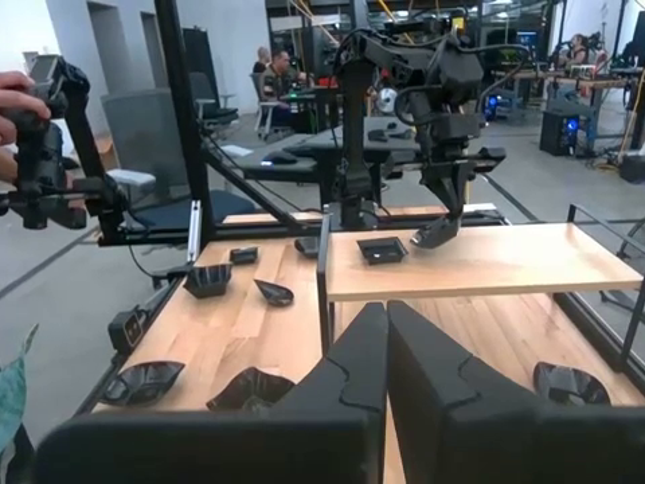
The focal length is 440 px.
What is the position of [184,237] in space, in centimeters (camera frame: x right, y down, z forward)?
(-32.6, -1.1, 106.5)

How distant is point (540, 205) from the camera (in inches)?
129.94

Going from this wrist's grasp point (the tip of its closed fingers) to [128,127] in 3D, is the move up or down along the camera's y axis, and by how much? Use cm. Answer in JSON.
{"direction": "up", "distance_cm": 55.6}

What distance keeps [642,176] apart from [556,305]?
12.407 feet

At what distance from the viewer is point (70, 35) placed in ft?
16.620

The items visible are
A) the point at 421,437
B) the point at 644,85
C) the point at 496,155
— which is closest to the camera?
the point at 421,437

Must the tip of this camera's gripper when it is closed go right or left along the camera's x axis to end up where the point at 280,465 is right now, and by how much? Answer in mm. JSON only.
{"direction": "left", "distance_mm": 20}

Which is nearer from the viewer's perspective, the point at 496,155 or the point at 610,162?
the point at 496,155

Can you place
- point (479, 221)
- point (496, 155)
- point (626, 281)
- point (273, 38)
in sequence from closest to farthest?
point (626, 281) < point (496, 155) < point (479, 221) < point (273, 38)

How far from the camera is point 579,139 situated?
181.43 inches

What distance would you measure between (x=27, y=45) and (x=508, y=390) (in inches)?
238.55

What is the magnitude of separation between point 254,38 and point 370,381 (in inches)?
229.89

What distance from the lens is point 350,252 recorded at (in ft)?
2.077

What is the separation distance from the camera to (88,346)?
2.127m

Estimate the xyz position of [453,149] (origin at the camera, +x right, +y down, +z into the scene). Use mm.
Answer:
(190, -133, 623)

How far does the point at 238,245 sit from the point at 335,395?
101.3cm

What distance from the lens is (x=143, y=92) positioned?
2.110m

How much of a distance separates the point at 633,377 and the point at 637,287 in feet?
0.443

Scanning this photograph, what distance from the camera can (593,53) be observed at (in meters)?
4.556

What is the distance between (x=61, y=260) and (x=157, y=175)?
143.3 centimetres

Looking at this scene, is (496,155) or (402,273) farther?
(496,155)

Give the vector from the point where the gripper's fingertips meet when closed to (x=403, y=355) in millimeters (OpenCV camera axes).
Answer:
(-1, 2, -26)

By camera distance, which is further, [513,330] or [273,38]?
[273,38]

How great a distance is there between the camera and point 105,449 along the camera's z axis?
0.037 m

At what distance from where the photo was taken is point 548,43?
4.818 metres

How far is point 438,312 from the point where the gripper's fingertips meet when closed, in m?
0.659

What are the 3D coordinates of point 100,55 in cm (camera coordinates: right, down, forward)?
(-264.3, -221.9, 536.0)
